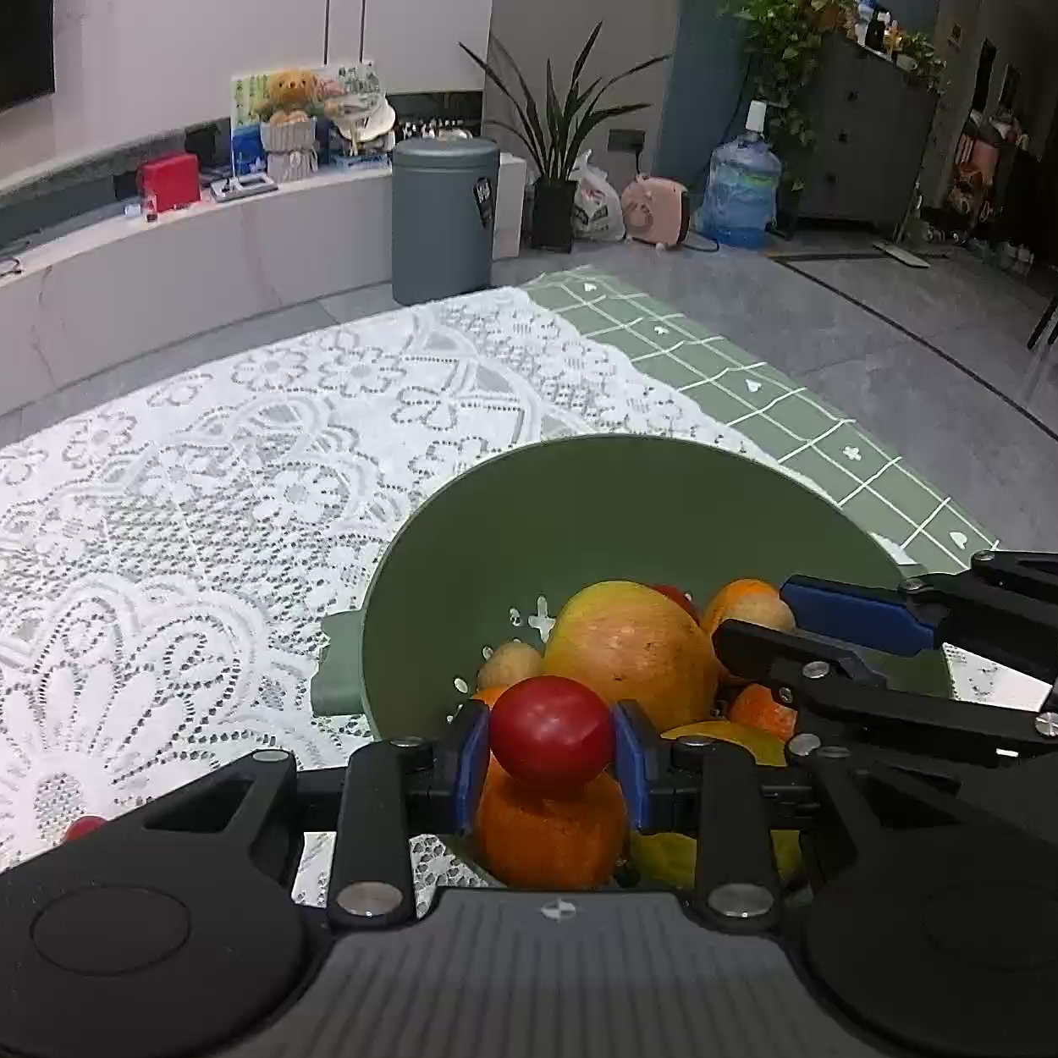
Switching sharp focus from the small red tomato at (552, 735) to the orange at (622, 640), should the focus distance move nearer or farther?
farther
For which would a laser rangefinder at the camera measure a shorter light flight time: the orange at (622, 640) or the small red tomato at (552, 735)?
the small red tomato
